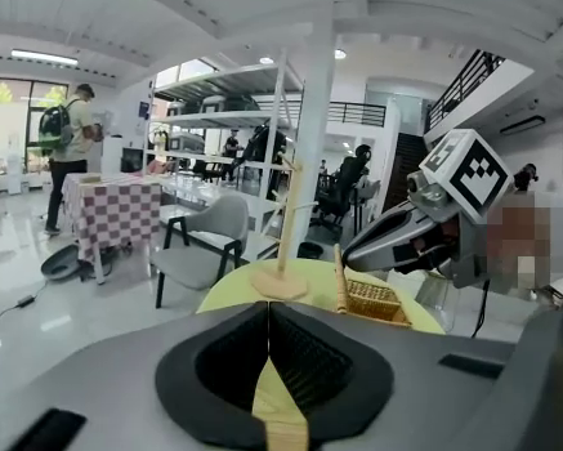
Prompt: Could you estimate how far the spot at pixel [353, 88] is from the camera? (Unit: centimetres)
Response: I'd say 605 centimetres.

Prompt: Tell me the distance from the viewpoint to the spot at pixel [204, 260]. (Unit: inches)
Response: Approximately 43 inches.

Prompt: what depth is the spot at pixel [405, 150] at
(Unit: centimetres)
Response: 517 centimetres, roughly.

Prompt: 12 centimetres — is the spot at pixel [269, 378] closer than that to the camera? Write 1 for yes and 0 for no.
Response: 0

